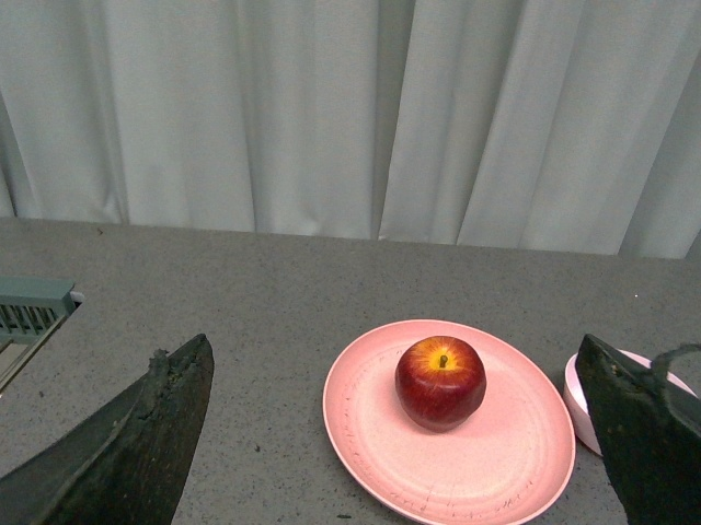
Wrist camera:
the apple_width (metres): 0.082
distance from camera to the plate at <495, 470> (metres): 0.374
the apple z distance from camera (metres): 0.373
